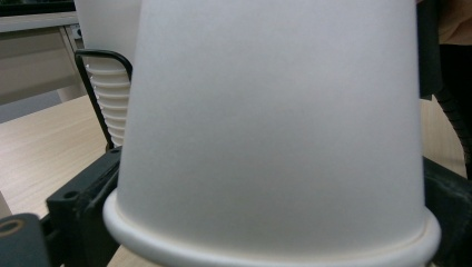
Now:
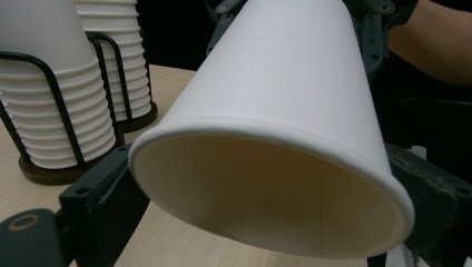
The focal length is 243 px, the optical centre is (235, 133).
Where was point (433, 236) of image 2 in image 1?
on the gripper
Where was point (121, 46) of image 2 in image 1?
hidden
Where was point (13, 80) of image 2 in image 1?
[103, 76]
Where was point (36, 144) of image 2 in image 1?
[117, 133]
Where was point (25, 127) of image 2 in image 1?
[110, 118]
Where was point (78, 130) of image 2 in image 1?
hidden
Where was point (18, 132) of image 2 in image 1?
[105, 122]
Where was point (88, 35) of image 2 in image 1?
hidden
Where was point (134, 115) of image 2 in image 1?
hidden
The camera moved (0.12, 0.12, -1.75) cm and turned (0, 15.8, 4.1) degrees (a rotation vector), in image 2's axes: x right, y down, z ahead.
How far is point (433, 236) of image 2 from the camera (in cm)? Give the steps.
In image 1: it moves with the camera, so can't triangulate
Estimated depth ≈ 6.4 cm
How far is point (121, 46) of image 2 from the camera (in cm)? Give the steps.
In image 1: hidden, so can't triangulate
Estimated depth ≈ 29.4 cm
